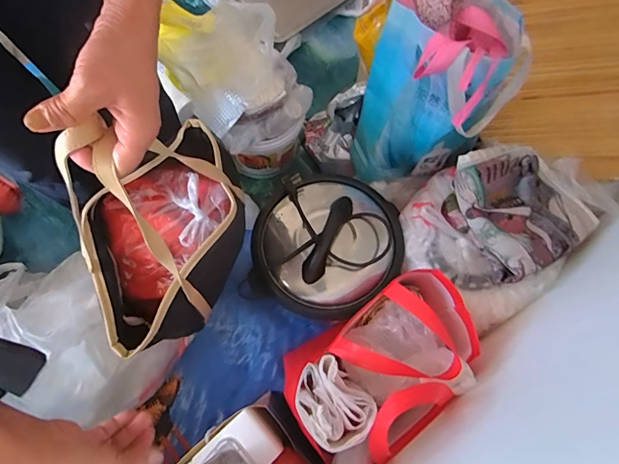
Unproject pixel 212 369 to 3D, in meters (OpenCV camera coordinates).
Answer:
(-0.211, 0.298, 0.865)

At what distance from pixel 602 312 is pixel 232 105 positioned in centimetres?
155.4

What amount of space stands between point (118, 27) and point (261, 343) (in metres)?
0.719

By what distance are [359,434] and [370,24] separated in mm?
796

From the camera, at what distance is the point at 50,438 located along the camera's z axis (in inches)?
12.37

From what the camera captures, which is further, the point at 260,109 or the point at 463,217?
the point at 260,109

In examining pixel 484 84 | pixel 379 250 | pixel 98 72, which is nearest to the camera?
pixel 98 72

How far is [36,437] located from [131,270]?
0.329 metres

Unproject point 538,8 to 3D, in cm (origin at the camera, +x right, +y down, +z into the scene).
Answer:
(46.1, -45.1, 84.5)

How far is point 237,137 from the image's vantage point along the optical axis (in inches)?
32.59

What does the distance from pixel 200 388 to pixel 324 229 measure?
445 mm

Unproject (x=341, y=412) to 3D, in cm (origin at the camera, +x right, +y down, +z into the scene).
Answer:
(3.7, 21.5, 48.4)

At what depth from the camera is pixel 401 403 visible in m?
0.477

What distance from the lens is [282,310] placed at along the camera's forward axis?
36.33 inches

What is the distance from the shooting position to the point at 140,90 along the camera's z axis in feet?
1.001

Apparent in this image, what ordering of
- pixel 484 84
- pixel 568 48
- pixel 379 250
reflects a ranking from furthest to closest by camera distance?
pixel 568 48 > pixel 379 250 > pixel 484 84

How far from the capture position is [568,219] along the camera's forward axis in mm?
722

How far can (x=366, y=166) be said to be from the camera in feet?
2.793

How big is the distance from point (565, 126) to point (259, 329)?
747 mm

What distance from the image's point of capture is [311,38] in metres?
1.146

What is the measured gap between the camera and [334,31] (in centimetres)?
117.5

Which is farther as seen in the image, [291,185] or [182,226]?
[291,185]

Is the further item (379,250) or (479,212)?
(379,250)
